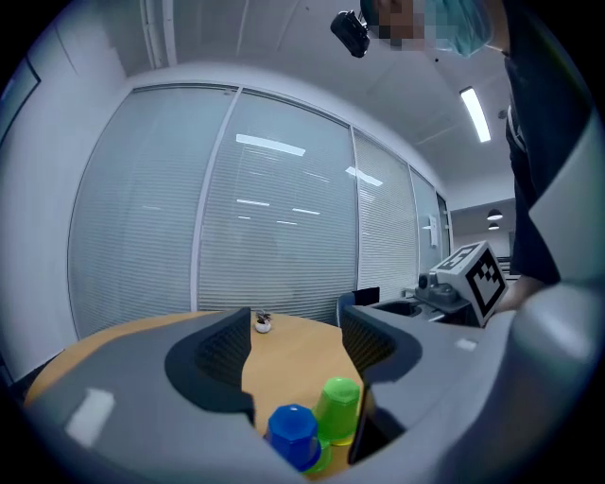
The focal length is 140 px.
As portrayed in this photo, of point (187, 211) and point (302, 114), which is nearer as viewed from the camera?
point (187, 211)

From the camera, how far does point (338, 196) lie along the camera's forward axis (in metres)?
1.035

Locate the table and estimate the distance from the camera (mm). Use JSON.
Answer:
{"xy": [288, 352], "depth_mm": 397}

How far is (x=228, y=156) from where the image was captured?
748 millimetres

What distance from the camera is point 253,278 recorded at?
761 millimetres

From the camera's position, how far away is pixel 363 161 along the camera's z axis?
3.949 feet

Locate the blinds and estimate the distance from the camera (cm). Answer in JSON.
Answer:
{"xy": [269, 146], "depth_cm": 85.6}

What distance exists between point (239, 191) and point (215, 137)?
41.9cm

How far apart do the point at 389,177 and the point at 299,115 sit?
1.136 meters

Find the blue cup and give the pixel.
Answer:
(291, 433)

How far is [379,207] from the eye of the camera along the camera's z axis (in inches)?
47.90

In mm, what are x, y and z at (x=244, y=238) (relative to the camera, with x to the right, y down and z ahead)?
(-304, -11, 761)

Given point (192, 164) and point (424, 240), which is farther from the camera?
point (424, 240)

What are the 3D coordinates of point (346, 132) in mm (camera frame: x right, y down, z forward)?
(461, -1058, 1164)

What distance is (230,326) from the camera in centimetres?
6.7

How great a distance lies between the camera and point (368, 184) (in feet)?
3.888

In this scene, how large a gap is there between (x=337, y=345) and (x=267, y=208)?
2.497ft

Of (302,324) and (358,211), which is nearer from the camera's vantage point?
(302,324)

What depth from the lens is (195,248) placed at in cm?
63.6

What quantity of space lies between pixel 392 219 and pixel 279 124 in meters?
1.342
